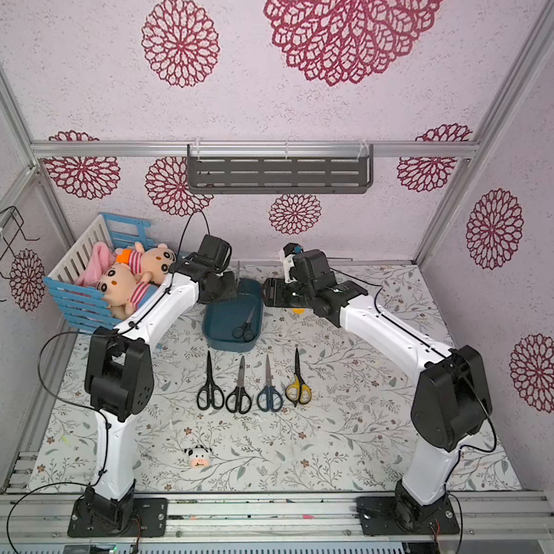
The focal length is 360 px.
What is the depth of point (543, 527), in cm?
74.7
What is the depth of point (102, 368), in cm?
54.3
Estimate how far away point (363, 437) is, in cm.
86.8
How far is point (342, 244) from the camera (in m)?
1.264
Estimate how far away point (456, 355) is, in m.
0.503
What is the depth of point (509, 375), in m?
0.884
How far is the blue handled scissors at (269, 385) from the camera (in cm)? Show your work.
Actual span ≈ 13.7 cm
Endpoints: (269, 360), (269, 410)
Span in the image = 410 − 360 = 50 px
Depth = focal length × actual span / span in the image = 360 × 13.7 / 50 = 98.6 cm
